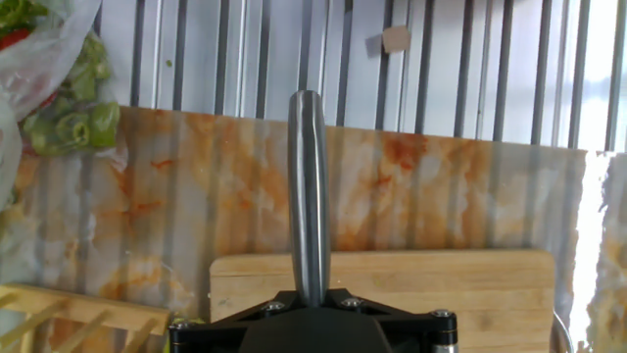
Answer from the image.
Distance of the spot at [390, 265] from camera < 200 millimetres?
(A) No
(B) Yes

A

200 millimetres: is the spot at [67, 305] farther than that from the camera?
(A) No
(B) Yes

B

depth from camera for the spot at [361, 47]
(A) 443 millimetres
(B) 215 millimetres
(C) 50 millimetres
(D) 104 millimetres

A

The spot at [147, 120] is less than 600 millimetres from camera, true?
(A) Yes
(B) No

A

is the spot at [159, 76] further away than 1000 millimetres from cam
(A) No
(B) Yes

A

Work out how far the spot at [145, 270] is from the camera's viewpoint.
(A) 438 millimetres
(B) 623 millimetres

A

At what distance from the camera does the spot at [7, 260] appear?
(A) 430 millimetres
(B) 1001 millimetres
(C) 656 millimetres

A

